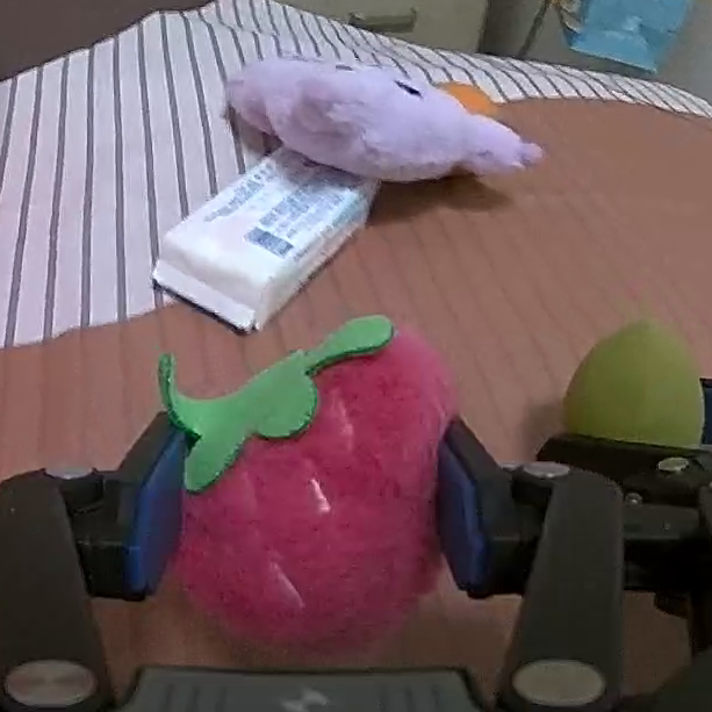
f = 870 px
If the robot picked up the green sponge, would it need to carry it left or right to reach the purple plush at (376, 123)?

left

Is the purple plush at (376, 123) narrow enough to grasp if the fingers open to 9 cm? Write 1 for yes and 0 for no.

1

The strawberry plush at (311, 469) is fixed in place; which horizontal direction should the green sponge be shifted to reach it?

left

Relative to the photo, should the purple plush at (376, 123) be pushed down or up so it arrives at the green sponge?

down

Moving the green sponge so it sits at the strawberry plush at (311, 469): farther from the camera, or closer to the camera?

closer

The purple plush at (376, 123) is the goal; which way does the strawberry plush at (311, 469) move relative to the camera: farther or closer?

farther

